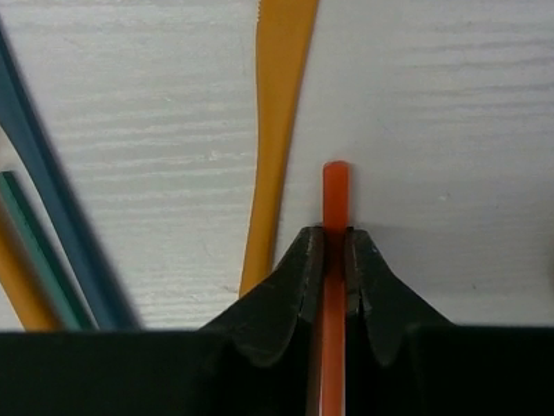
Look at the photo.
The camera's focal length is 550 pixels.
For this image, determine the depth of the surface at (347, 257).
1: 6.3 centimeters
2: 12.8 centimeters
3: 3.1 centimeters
2

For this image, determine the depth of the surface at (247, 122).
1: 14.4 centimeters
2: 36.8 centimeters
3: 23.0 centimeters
1

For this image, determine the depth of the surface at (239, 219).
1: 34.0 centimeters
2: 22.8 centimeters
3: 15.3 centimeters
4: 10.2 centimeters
3

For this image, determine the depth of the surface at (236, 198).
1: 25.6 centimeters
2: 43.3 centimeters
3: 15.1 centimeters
3

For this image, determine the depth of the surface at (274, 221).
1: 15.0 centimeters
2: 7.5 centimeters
1

